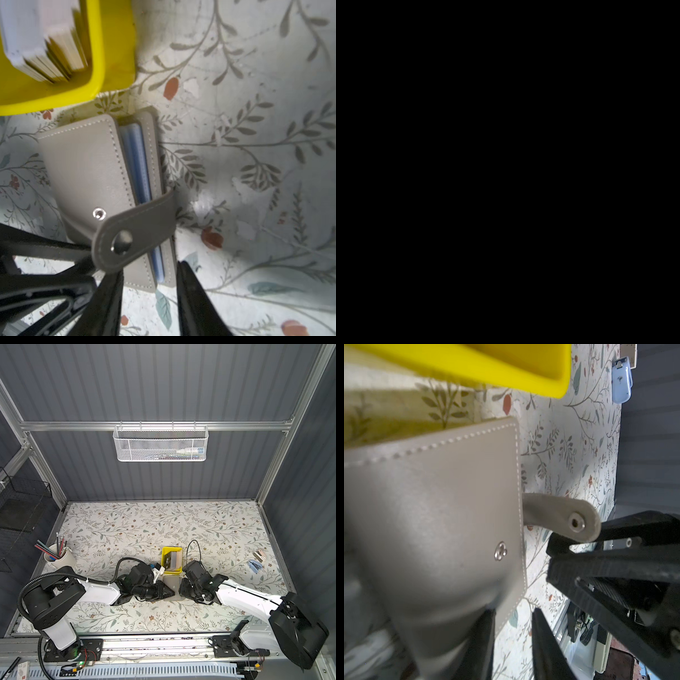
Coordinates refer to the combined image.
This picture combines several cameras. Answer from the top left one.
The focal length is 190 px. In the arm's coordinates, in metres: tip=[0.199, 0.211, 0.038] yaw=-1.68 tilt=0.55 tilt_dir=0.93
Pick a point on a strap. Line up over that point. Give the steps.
Strap: at (133, 230)
Where the gripper would land: (166, 245)
Gap right in the picture: about -0.002 m
Gap up in the picture: about 0.027 m
Picture right, in the arm's axes = (cos(yaw), sin(yaw)) = (cos(-1.68), sin(-1.68)) = (-0.109, -0.994)
Picture up, in the arm's axes = (-sin(yaw), cos(yaw)) = (0.994, -0.109)
Move = gap right * picture right + gap up * picture up = -0.002 * (-0.109, -0.994) + 0.027 * (0.994, -0.109) = (0.027, -0.001) m
New position = tip + move = (0.199, 0.211) + (0.027, -0.001) = (0.226, 0.210) m
Length of the move = sqrt(0.027^2 + (-0.001)^2) = 0.027 m
Lined up to begin with (within 0.02 m)? 0.027 >= 0.02, so no
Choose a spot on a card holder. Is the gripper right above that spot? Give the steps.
Card holder: at (88, 169)
Where the gripper would land: (166, 245)
Gap right in the picture: about -0.044 m
Gap up in the picture: about 0.043 m
Picture right, in the arm's axes = (cos(yaw), sin(yaw)) = (cos(-1.68), sin(-1.68)) = (-0.109, -0.994)
Picture up, in the arm's axes = (-sin(yaw), cos(yaw)) = (0.994, -0.109)
Move = gap right * picture right + gap up * picture up = -0.044 * (-0.109, -0.994) + 0.043 * (0.994, -0.109) = (0.048, 0.039) m
New position = tip + move = (0.199, 0.211) + (0.048, 0.039) = (0.247, 0.250) m
Length of the move = sqrt(0.048^2 + 0.039^2) = 0.062 m
Lined up (within 0.02 m)? 0.062 >= 0.02, so no
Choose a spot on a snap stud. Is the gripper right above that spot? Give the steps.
Snap stud: at (99, 214)
Where the gripper would land: (166, 245)
Gap right in the picture: about -0.040 m
Gap up in the picture: about 0.017 m
Picture right, in the arm's axes = (cos(yaw), sin(yaw)) = (cos(-1.68), sin(-1.68)) = (-0.109, -0.994)
Picture up, in the arm's axes = (-sin(yaw), cos(yaw)) = (0.994, -0.109)
Move = gap right * picture right + gap up * picture up = -0.040 * (-0.109, -0.994) + 0.017 * (0.994, -0.109) = (0.021, 0.038) m
New position = tip + move = (0.199, 0.211) + (0.021, 0.038) = (0.220, 0.249) m
Length of the move = sqrt(0.021^2 + 0.038^2) = 0.043 m
Lined up (within 0.02 m)? 0.043 >= 0.02, so no
